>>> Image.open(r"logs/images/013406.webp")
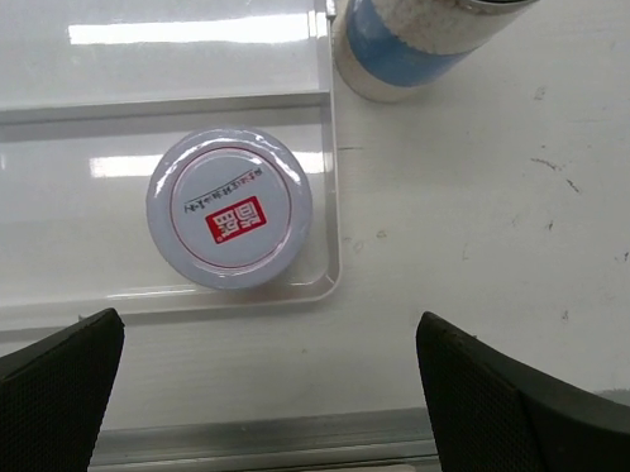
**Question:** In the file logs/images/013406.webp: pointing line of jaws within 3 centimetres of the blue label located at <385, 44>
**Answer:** No.

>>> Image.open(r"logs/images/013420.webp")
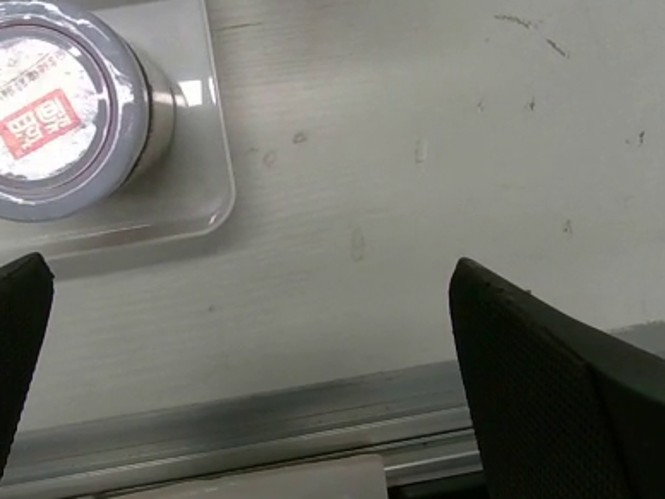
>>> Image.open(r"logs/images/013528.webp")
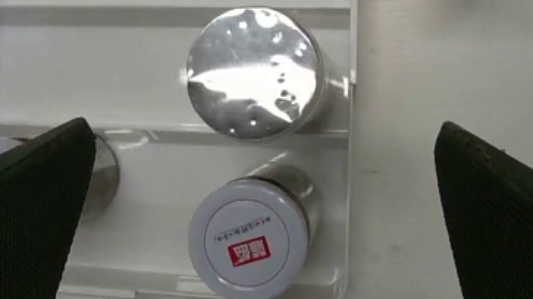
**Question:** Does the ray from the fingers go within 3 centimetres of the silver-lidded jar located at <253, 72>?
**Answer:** No.

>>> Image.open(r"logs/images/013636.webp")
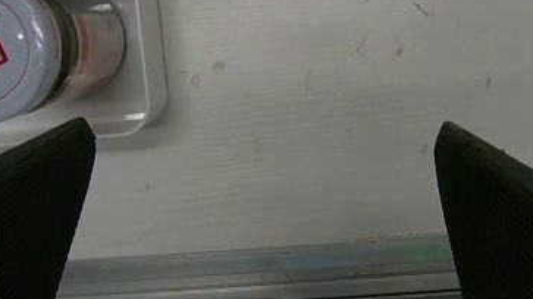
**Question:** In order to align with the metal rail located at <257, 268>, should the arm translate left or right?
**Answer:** Left.

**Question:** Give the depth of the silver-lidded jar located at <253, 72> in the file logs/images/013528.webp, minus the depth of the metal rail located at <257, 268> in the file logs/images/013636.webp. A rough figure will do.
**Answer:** -9 centimetres.

